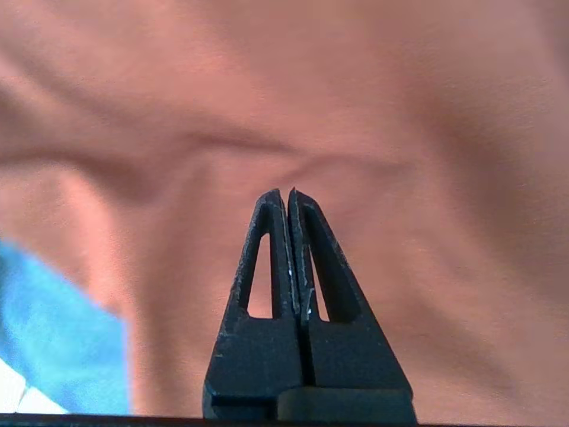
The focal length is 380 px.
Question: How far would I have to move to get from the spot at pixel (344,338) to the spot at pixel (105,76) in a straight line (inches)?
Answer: That's roughly 4.9 in.

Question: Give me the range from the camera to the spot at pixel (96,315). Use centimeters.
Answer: About 20.3 cm.

